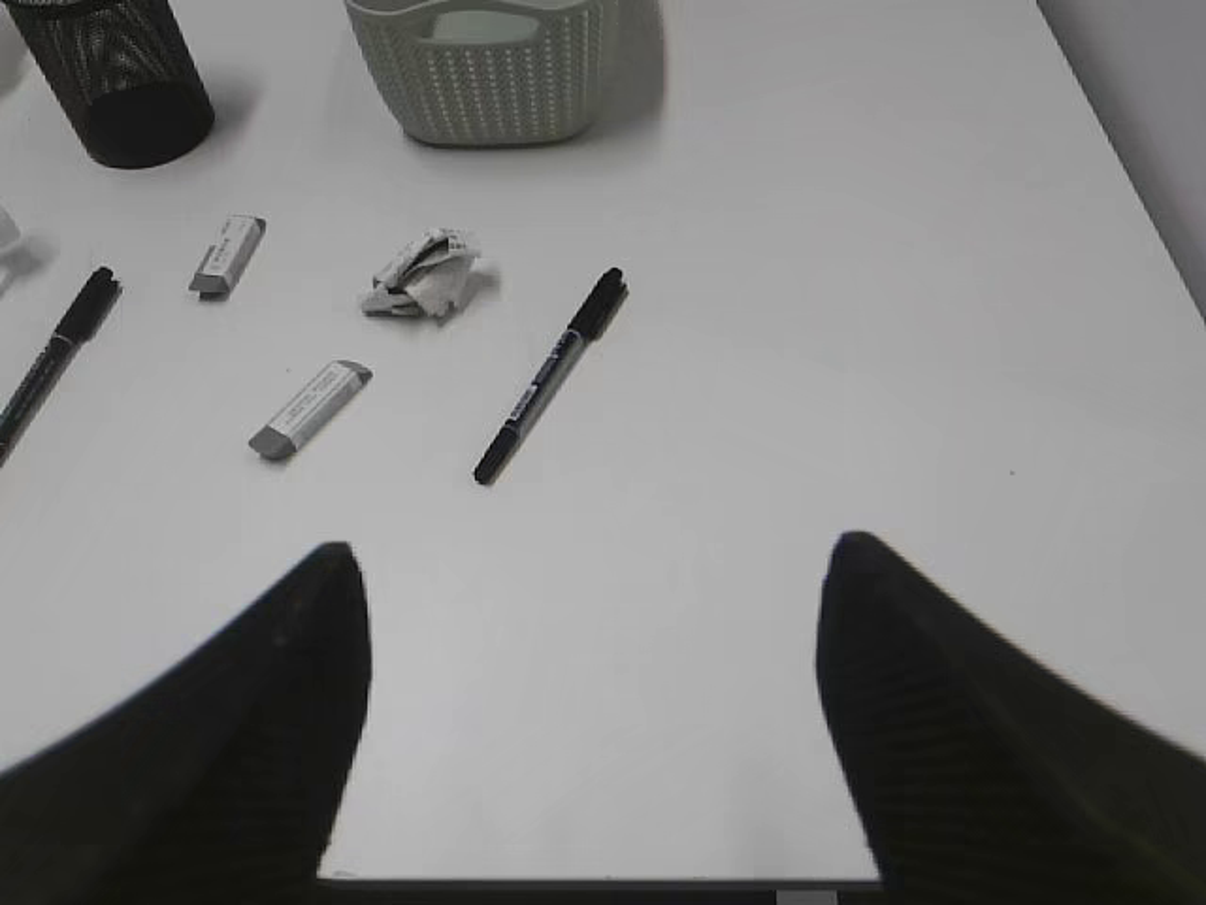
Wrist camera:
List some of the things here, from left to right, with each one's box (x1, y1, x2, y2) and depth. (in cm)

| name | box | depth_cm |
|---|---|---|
| black mesh pen holder | [0, 0, 215, 168] | 51.1 |
| crumpled paper | [0, 207, 21, 255] | 49.9 |
| black marker pen | [0, 268, 121, 464] | 47.1 |
| gray eraser | [188, 215, 266, 298] | 48.0 |
| gray plastic basket | [345, 0, 620, 145] | 49.7 |
| crumpled paper | [360, 228, 481, 319] | 44.9 |
| black marker pen | [473, 268, 627, 485] | 44.9 |

